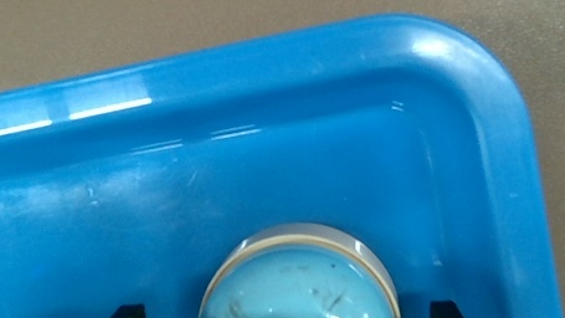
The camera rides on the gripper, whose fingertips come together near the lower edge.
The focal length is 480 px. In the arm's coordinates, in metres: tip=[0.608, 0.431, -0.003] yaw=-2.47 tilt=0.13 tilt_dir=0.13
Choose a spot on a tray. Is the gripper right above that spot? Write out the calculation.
Tray: at (81, 196)
Going straight down, the gripper lands at: (287, 311)
Gap right in the picture ≈ -0.071 m
Gap up in the picture ≈ 0.040 m
Picture right, in the arm's axes = (cos(yaw), sin(yaw)) = (cos(-2.47), sin(-2.47)) = (-0.783, -0.622)
Picture up, in the arm's axes = (-sin(yaw), cos(yaw)) = (0.622, -0.783)
Move = gap right · picture right + gap up · picture up = -0.071 · (-0.783, -0.622) + 0.040 · (0.622, -0.783) = (0.080, 0.013) m
Goal = tip + move = (0.608, 0.431) + (0.080, 0.013) = (0.688, 0.444) m
Distance to move = √(0.080² + 0.013²) = 0.081 m
Lined up (within 0.02 m)? 0.081 ≥ 0.02, so no
